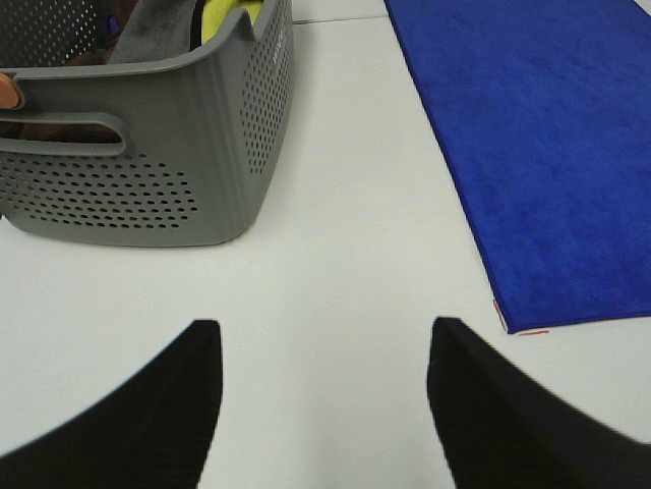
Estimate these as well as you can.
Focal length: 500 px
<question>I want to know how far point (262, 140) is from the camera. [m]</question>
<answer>0.45m.</answer>
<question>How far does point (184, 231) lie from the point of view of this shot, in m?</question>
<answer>0.42m.</answer>
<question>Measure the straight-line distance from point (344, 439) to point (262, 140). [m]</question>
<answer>0.25m.</answer>
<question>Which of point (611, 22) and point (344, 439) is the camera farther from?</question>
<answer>Point (611, 22).</answer>
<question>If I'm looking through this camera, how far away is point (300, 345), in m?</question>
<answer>0.39m.</answer>
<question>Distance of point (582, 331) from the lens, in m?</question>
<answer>0.39m.</answer>
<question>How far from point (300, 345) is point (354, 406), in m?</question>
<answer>0.06m.</answer>
